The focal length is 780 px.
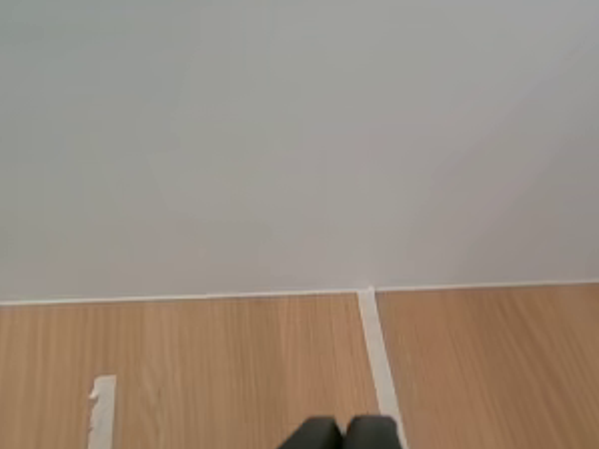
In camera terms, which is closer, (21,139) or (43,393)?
(21,139)

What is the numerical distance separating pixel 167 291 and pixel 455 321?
192mm

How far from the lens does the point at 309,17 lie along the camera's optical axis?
0.378 metres

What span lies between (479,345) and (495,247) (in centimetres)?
6.8

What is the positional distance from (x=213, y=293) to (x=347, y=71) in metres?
0.193

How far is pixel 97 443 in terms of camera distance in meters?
0.448

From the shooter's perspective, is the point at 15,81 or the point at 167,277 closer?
the point at 15,81

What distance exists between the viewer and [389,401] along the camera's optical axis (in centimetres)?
47.5

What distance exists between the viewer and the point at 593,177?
0.478m

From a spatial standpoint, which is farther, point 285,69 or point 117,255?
point 117,255

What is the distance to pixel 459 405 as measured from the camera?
47.6cm

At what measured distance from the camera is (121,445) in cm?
44.8

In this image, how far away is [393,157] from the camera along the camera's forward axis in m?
0.452

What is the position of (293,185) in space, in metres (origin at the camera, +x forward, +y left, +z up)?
(0.463, 0.002, 0.023)

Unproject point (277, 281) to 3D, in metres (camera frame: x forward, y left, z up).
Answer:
(0.526, 0.013, -0.038)

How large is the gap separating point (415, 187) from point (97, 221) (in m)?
0.186

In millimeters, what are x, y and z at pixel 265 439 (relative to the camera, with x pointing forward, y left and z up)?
(454, 18, -124)

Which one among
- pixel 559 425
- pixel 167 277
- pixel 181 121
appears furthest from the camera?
pixel 167 277

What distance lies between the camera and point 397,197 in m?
0.477

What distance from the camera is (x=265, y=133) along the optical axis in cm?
43.1

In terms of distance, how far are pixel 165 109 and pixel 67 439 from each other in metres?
0.189

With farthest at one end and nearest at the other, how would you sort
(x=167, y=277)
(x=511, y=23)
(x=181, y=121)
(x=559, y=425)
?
(x=167, y=277) > (x=559, y=425) > (x=181, y=121) > (x=511, y=23)

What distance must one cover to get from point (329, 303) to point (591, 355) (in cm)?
18.4
